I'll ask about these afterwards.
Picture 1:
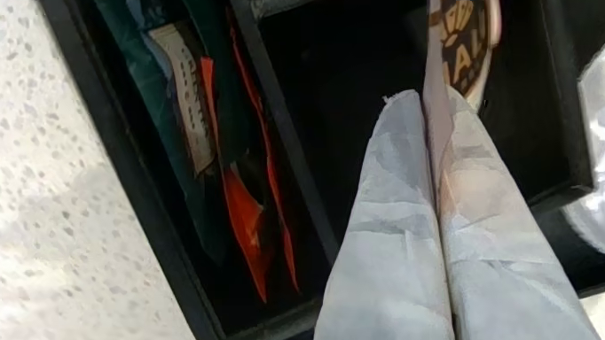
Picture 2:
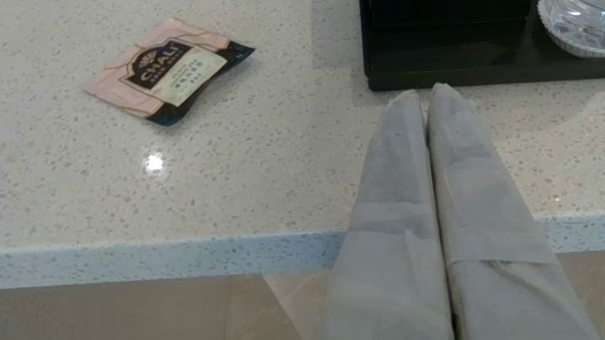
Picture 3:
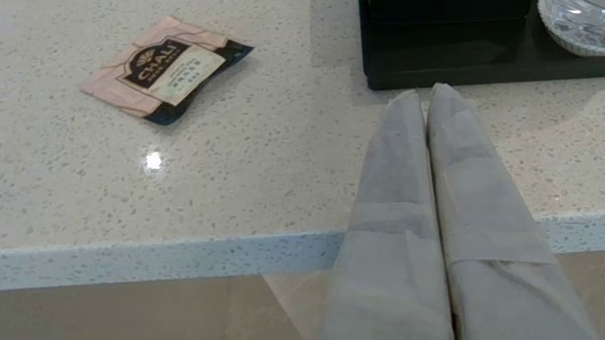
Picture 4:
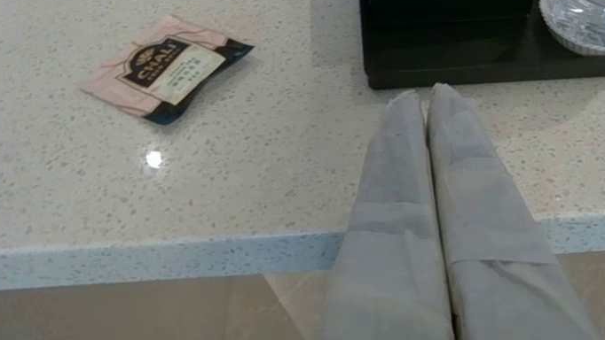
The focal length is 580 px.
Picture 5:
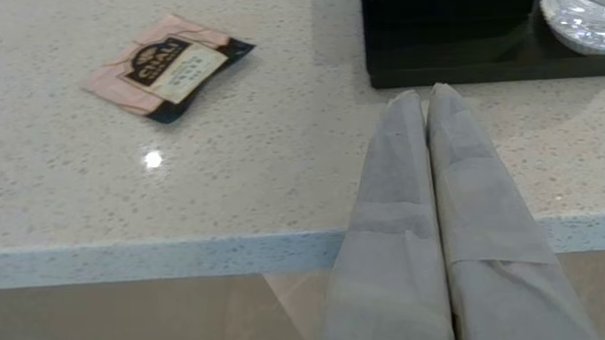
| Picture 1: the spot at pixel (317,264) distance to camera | 16.6 cm |
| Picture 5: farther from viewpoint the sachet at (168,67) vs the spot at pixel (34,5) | The spot at pixel (34,5) |
